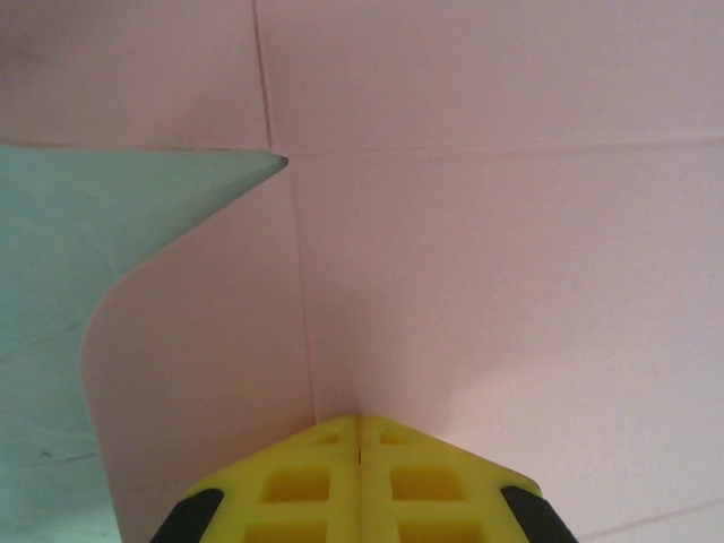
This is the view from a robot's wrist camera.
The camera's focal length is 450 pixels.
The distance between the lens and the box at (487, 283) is 9.2 cm.
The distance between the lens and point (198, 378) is 8.4 cm.
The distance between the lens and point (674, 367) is 11.1 cm.
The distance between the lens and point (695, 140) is 9.3 cm.
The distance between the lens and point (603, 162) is 9.0 cm.
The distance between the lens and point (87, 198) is 7.2 cm.
